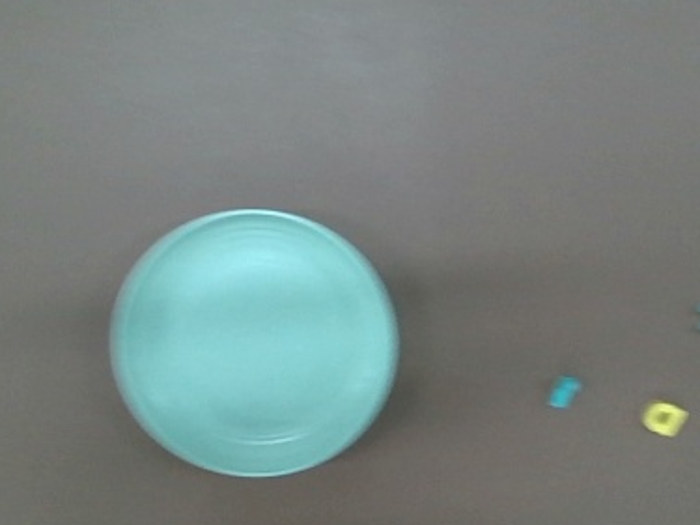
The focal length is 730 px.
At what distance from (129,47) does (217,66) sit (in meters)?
0.061

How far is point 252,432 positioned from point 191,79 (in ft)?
0.855

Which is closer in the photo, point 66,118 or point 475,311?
point 66,118

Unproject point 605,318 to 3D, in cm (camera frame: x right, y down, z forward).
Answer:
(19.7, 4.4, 55.5)

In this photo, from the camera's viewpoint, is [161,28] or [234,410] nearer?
[161,28]

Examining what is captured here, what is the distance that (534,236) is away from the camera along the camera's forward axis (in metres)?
0.542

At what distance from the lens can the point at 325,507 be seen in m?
0.565

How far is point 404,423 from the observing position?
0.558m

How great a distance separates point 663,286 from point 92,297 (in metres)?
0.430

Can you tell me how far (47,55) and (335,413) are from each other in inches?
12.73

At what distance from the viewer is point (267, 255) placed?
0.528 m

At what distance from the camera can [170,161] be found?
0.519 m

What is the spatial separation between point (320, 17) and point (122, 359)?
0.276m

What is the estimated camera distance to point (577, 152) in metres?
0.535

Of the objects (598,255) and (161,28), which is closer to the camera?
(161,28)

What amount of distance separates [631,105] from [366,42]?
197 millimetres

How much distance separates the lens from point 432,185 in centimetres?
53.3

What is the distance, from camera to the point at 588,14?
0.521m

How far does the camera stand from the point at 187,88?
20.20 inches

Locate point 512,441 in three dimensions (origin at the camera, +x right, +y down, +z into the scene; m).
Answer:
(0.129, 0.143, 0.566)

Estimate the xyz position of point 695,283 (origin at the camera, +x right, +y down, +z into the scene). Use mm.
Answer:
(265, 16, 554)
